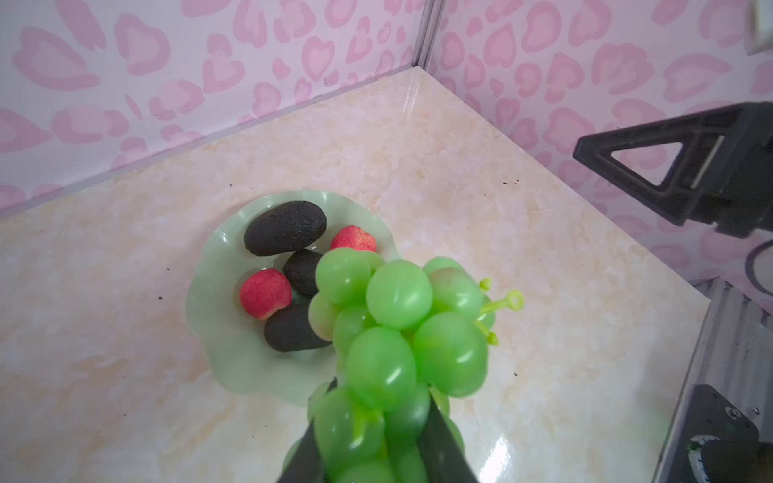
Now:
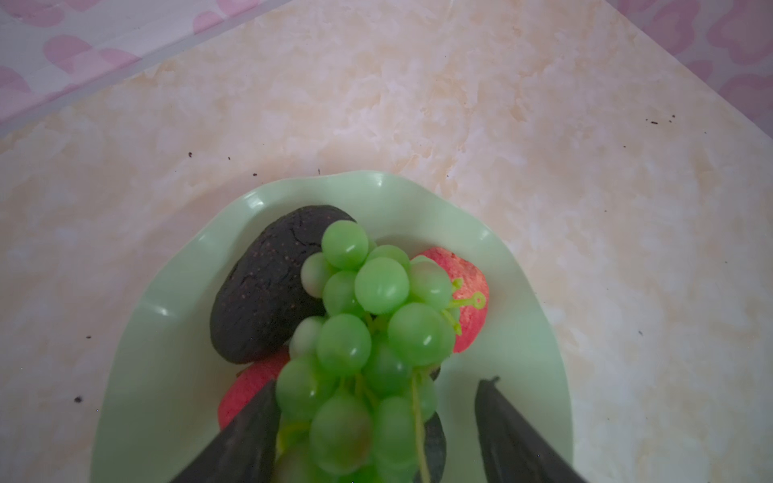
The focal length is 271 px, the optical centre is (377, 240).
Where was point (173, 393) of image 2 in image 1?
[221, 276]
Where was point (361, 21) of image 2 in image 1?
[334, 122]
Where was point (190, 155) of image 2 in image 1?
[231, 185]
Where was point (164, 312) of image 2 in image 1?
[224, 239]
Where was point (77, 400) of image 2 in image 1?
[159, 298]
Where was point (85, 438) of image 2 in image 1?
[162, 317]
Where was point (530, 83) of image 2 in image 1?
[430, 159]
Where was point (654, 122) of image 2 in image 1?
[504, 183]
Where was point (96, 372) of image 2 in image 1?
[170, 286]
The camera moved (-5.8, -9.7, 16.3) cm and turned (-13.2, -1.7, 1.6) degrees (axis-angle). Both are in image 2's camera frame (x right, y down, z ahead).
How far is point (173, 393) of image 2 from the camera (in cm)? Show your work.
Match in image 1: (221, 276)
Lens distortion: small, but non-square pixels can throw off triangulation
Estimated depth ≈ 13.3 cm
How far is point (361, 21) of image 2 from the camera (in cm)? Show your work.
Match in image 1: (334, 122)
Lens distortion: small, but non-square pixels can throw off triangulation
Estimated depth ≈ 29.1 cm
